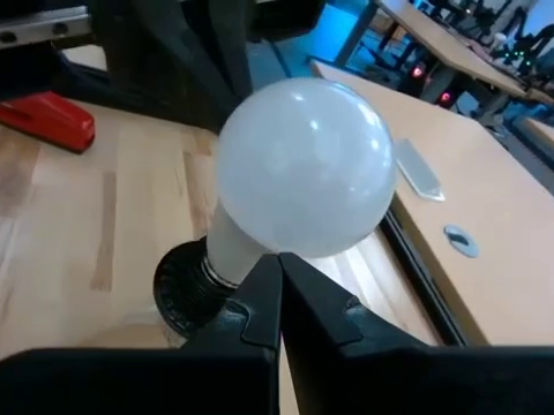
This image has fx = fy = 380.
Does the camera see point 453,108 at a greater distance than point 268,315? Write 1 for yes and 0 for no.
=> 1
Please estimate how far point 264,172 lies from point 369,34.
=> Roughly 416.2 cm
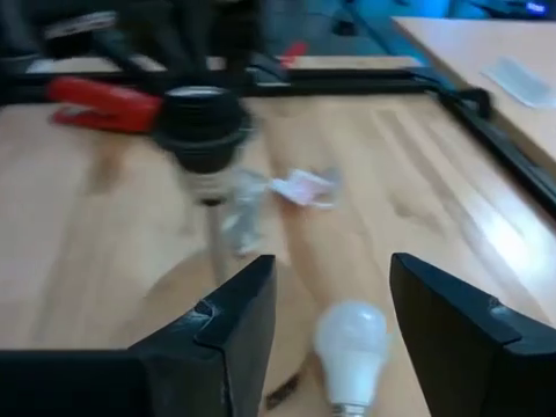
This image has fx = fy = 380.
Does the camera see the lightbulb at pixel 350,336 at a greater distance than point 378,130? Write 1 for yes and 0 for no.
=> 0
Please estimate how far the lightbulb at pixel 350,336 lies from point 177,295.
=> Roughly 16.6 cm
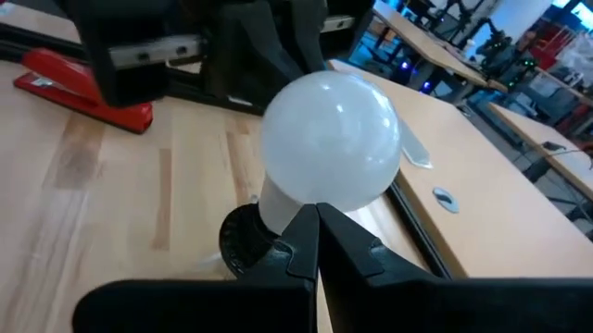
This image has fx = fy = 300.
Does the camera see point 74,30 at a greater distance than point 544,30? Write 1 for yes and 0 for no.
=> 0
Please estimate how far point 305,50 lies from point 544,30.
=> Roughly 514.4 cm
